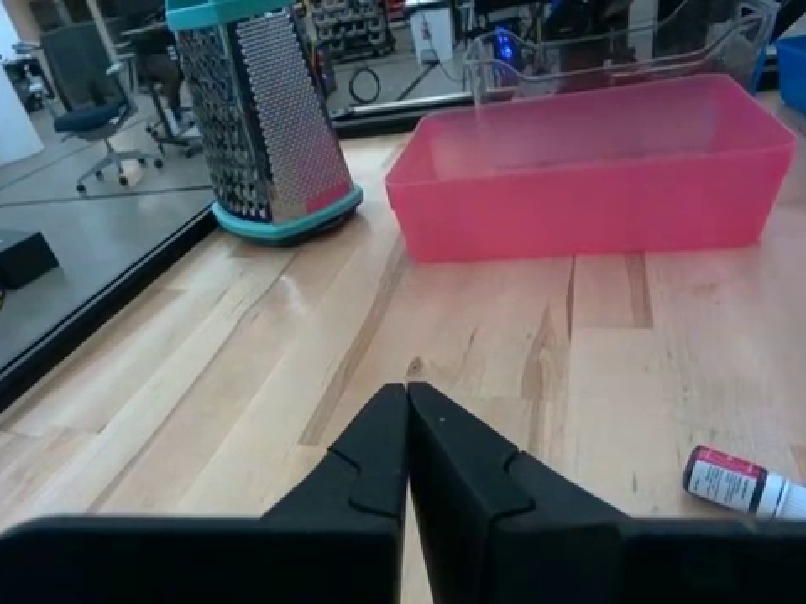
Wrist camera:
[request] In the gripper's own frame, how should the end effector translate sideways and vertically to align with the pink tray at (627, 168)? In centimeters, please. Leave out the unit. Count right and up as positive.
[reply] [15.4, 2.2]
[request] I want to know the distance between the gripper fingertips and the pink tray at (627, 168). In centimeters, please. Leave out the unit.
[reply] 28.9
